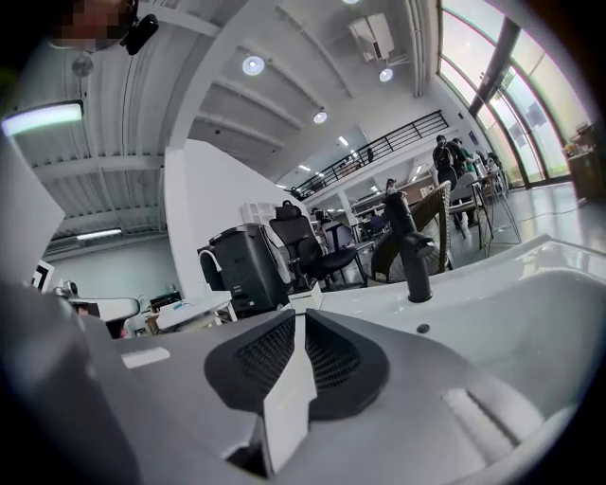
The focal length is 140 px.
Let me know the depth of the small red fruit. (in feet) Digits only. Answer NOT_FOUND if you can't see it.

NOT_FOUND

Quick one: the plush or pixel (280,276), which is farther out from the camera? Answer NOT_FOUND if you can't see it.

NOT_FOUND

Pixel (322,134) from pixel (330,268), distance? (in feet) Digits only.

22.4

